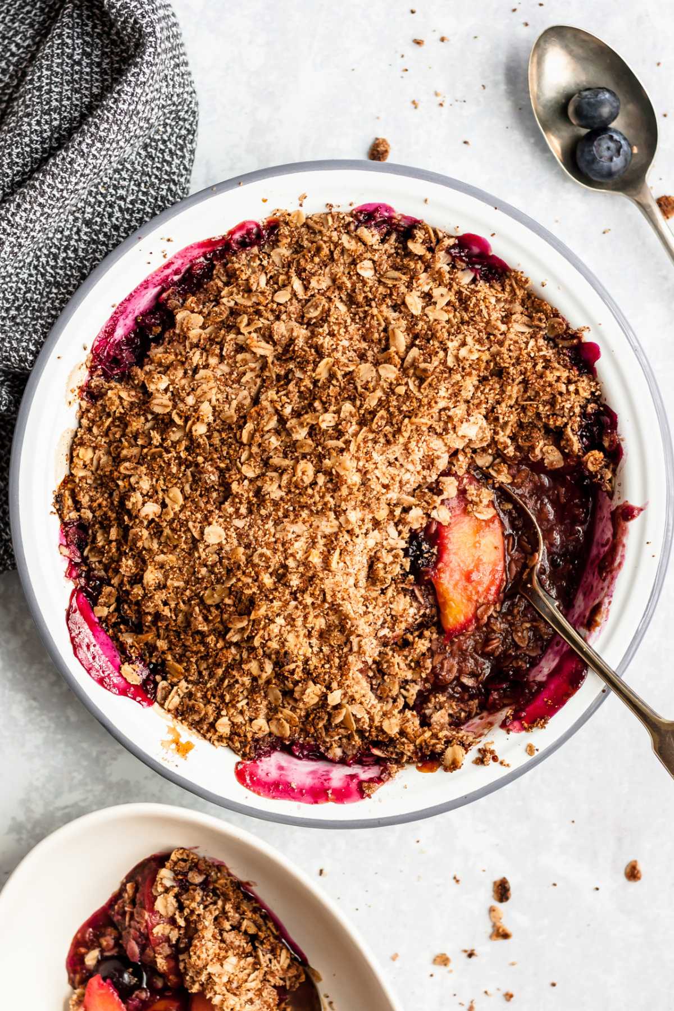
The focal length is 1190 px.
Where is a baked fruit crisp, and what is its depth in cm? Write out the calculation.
Pixel: (338, 491)
Edges: (177, 718), (500, 261)
Size in the image = √((500 - 177)² + (718 - 261)²) = 560 px
True size ≈ 20.0 cm
Distance from the camera = focal length × true size / size in the image = 1190 × 20.0 / 560 = 42.5 cm
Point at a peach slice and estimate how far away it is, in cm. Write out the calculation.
Pixel: (467, 566)
Edges: (458, 634), (464, 497)
Size in the image = √((464 - 458)² + (634 - 497)²) = 137 px
True size ≈ 4.9 cm
Distance from the camera = focal length × true size / size in the image = 1190 × 4.9 / 137 = 42.6 cm
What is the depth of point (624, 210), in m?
0.487
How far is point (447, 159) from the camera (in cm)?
48.1
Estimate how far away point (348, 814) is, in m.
0.435
